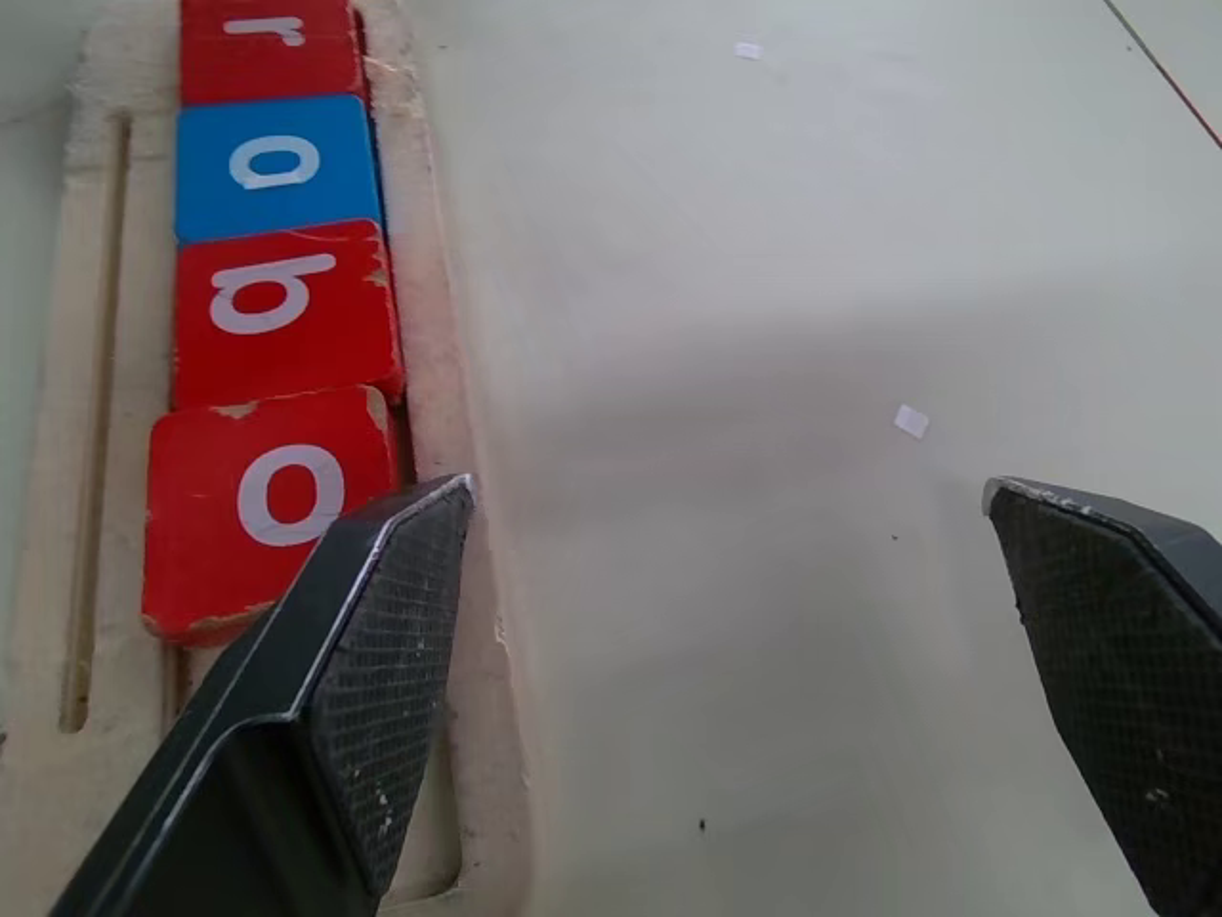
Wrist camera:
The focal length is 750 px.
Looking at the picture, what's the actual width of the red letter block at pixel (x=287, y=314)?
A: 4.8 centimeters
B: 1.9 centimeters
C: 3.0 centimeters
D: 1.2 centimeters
C
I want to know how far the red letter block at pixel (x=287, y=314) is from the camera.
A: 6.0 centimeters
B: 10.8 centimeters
B
